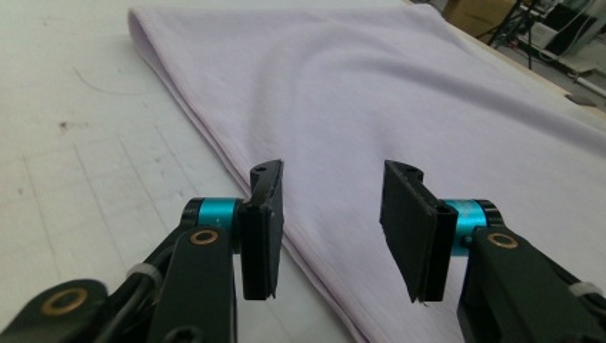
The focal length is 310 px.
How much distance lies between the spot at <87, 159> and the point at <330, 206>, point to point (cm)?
approximately 12.3 centimetres
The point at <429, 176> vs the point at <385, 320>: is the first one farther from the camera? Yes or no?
yes
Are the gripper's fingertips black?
Yes, the gripper's fingertips are black.
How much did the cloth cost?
Can't tell from the photo.
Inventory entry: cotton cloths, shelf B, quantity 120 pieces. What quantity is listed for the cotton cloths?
The listed quantity is 120 pieces.
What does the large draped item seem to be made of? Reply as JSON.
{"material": "fabric"}
